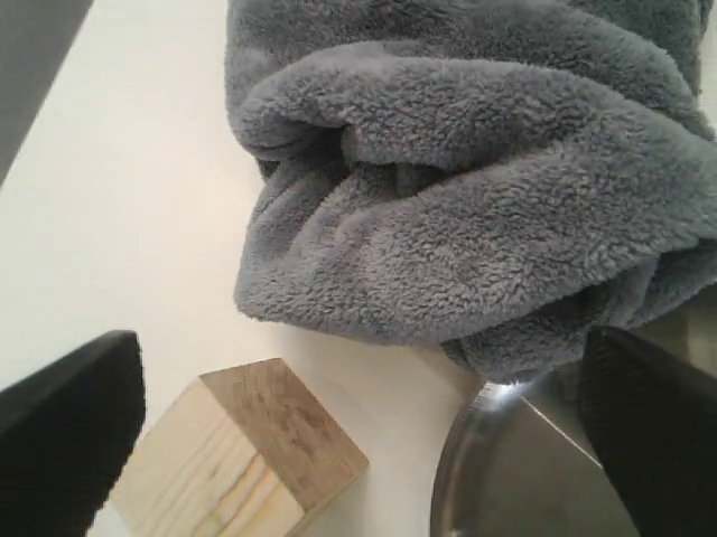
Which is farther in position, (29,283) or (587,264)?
(29,283)

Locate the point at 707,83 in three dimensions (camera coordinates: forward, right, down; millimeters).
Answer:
(257, 162, -74)

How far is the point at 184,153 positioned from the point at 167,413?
0.573 feet

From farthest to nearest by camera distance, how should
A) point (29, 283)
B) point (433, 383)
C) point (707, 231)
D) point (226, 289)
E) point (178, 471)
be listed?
point (29, 283) > point (226, 289) > point (433, 383) > point (178, 471) > point (707, 231)

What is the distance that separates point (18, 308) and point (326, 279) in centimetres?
30.9

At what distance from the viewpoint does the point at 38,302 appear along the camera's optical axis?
0.402 m

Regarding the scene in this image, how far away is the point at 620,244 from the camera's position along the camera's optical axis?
0.166m

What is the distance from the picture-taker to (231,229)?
0.347 metres

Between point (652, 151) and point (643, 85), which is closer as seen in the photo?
point (652, 151)

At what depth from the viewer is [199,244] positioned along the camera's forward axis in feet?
1.163

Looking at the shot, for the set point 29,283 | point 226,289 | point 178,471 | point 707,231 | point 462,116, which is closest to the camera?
point 707,231

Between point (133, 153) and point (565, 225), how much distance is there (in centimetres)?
30.3

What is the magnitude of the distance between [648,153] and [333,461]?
0.201 m

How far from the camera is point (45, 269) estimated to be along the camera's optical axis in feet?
1.317

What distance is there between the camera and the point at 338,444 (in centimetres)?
29.5

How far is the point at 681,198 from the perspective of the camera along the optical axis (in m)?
0.162

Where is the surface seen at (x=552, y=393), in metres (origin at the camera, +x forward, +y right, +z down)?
(0.269, 0.095, 0.072)

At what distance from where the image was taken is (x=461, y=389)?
28.8 centimetres

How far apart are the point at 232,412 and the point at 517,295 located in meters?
0.141

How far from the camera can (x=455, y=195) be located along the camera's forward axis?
196 mm

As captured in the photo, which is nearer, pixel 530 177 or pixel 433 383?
pixel 530 177

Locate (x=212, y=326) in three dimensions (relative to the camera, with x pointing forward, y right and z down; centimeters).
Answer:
(34.8, -9.1, 5.2)

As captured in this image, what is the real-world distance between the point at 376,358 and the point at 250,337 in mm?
82
